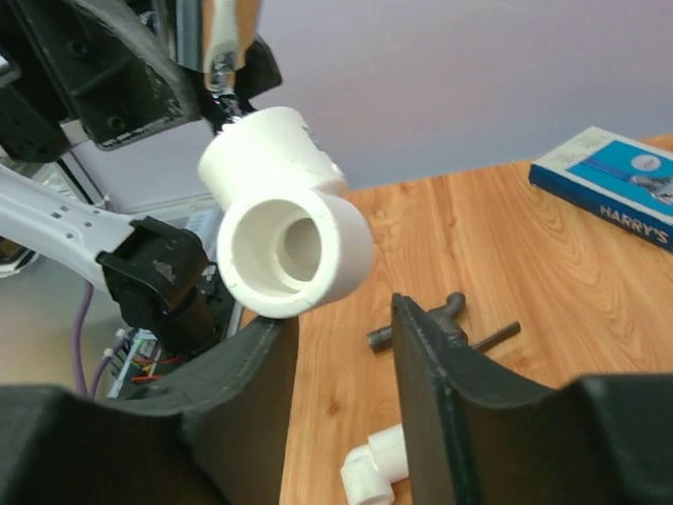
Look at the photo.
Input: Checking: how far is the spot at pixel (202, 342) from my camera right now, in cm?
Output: It's roughly 47.9 cm from the lens.
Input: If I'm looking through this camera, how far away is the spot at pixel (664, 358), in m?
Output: The depth is 0.366 m.
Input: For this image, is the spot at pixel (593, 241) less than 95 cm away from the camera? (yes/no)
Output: Yes.
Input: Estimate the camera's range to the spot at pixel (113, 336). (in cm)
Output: It's roughly 54.7 cm from the lens.
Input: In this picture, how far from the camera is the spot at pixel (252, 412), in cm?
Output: Roughly 7.9 cm from the viewpoint.
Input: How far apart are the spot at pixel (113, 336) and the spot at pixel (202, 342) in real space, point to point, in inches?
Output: Around 5.7 in.
